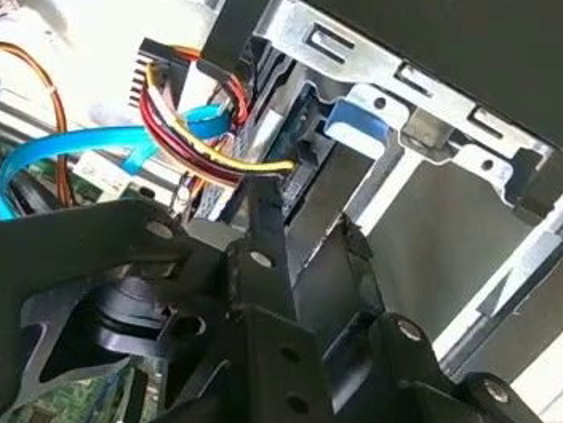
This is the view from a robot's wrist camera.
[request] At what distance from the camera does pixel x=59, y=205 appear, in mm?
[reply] 285 millimeters.
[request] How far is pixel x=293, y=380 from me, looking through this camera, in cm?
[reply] 8.4 centimeters.
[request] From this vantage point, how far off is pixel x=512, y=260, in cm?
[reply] 18.5 centimeters.
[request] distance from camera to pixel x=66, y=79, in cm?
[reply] 32.7 centimeters.
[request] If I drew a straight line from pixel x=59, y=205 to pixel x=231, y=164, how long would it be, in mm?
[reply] 134 millimeters.
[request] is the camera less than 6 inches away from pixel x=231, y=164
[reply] No.
